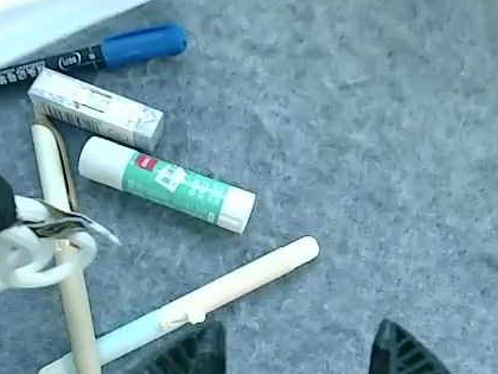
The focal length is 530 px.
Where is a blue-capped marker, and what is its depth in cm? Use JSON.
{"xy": [141, 45], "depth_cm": 26.1}
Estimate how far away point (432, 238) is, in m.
0.259
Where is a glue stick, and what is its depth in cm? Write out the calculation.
Pixel: (110, 164)
Edge pixels: (81, 153), (249, 214)
Apparent size = √((249 - 81)² + (214 - 153)²) = 179 px
True size ≈ 8.4 cm
Depth = focal length · true size / apparent size = 530 · 8.4 / 179 = 24.9 cm
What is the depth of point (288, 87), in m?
0.267
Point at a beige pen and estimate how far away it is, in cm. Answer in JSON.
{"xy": [59, 195], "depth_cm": 25.5}
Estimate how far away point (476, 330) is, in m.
0.254
